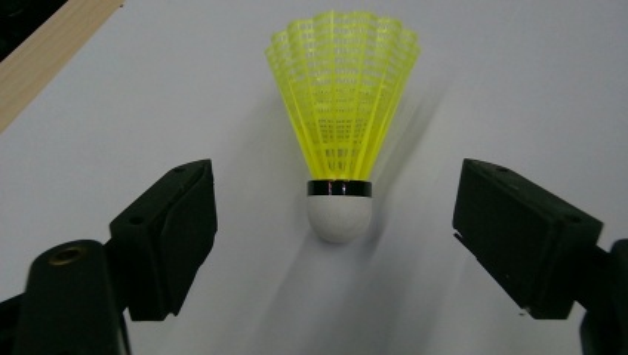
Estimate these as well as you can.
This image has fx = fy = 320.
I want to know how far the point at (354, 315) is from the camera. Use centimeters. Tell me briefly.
Roughly 12.8 centimetres.
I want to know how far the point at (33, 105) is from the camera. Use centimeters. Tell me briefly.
Roughly 19.8 centimetres.
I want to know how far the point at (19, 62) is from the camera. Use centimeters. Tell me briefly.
Roughly 25.4 centimetres.
